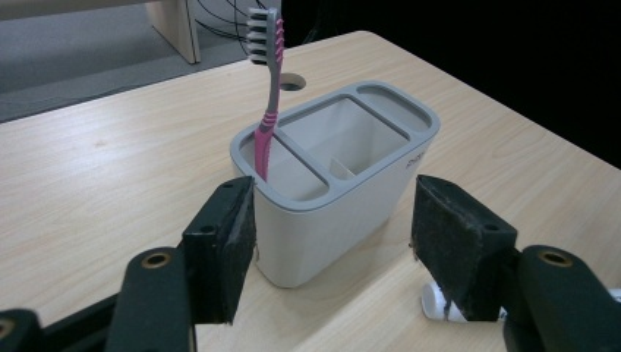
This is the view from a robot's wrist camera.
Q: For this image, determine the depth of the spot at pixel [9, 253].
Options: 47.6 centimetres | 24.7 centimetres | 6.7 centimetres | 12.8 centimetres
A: 24.7 centimetres
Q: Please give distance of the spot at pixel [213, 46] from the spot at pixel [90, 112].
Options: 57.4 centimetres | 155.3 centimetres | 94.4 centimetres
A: 155.3 centimetres
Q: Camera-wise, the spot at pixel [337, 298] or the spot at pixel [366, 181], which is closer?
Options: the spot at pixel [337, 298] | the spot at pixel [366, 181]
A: the spot at pixel [366, 181]
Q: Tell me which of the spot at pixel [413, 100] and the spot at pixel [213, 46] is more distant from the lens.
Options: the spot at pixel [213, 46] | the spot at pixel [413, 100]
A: the spot at pixel [213, 46]
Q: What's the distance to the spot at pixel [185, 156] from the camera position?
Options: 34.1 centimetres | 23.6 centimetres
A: 34.1 centimetres
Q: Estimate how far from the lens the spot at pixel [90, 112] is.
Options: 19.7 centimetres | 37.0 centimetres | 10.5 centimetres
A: 37.0 centimetres
